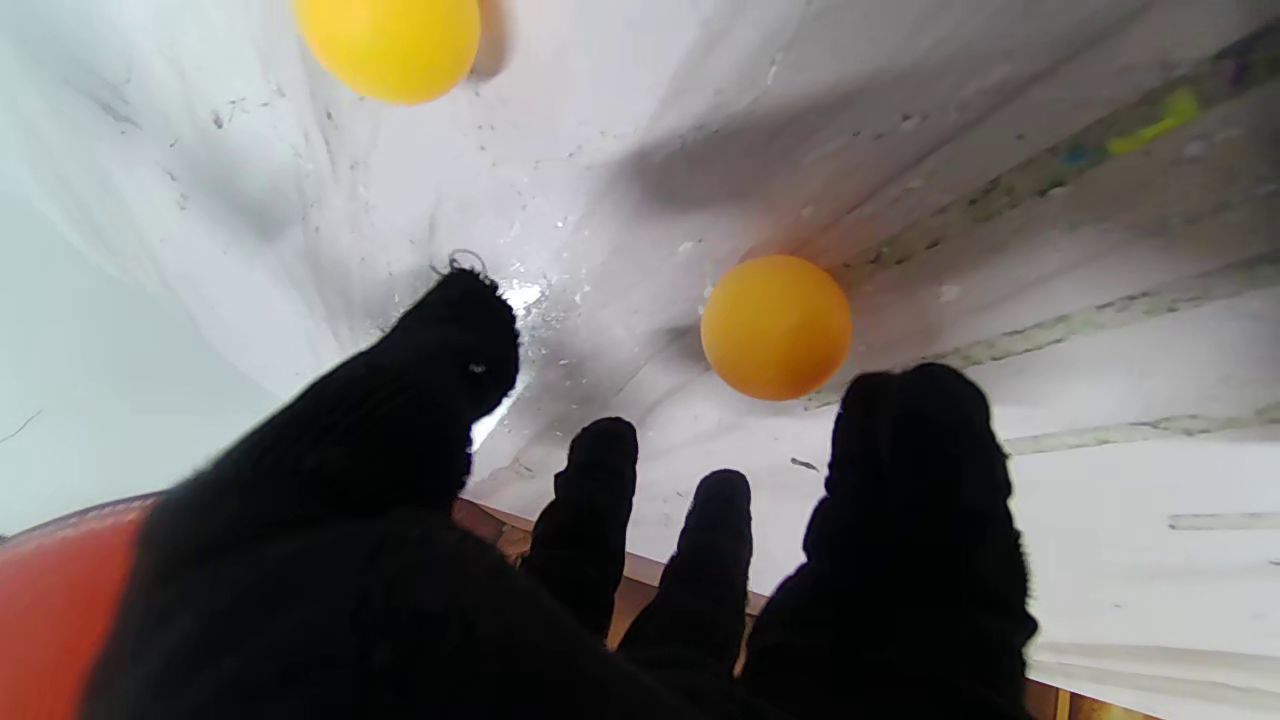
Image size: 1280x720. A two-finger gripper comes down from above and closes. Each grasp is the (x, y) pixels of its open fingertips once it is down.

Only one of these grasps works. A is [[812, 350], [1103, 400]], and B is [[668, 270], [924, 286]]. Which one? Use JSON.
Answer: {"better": "B", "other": "finger_hits_object"}

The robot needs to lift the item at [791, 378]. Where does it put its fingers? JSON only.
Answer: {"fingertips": [[711, 246], [864, 332]]}

